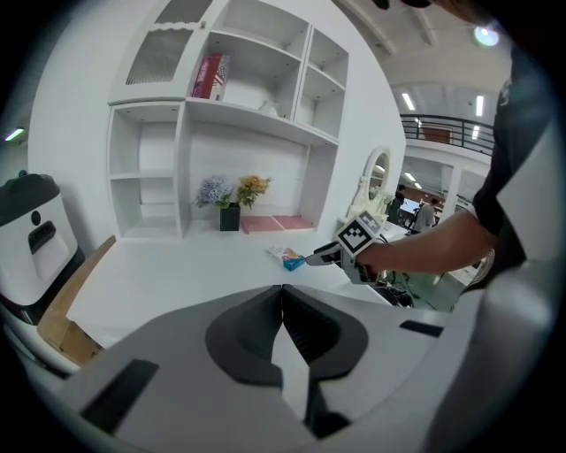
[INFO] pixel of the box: (286, 257)
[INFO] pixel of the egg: not found
